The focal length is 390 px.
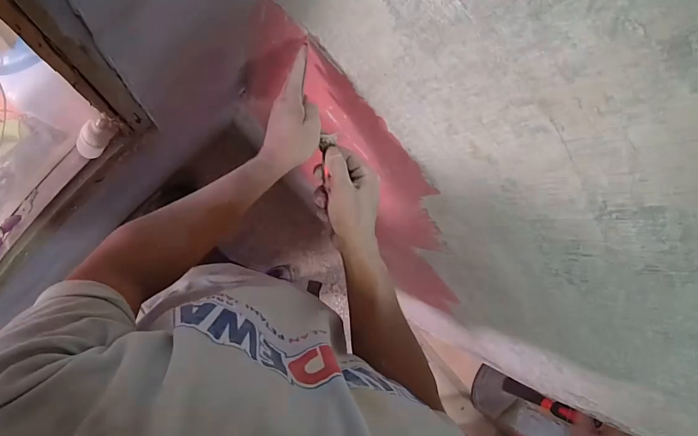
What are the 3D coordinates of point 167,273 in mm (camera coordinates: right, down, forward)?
(-198, 64, 389)

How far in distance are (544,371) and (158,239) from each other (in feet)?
2.67

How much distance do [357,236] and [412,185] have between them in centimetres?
20.9

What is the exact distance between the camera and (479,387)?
1600mm

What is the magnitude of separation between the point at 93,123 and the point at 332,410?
0.60 m

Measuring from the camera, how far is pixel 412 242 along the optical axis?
818 millimetres

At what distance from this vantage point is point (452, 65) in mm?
357

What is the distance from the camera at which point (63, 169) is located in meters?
0.58

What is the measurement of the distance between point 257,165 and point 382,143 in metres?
0.23

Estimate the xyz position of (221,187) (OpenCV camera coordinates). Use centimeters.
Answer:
(-14.3, -3.4, 41.7)

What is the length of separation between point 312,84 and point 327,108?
49 mm

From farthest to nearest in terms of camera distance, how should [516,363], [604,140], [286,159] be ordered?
[516,363] > [286,159] > [604,140]

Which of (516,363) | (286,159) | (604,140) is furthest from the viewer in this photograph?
(516,363)

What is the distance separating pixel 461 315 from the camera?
93.4cm

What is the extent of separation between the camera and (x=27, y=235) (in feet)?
1.87

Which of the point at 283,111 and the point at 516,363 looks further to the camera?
the point at 516,363

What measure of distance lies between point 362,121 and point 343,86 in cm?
6.7

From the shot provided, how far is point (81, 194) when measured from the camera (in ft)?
2.09

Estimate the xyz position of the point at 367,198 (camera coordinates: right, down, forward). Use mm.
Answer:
(22, -24, 474)

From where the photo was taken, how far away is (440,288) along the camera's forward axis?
91.1 centimetres

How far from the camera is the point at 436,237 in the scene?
710 millimetres
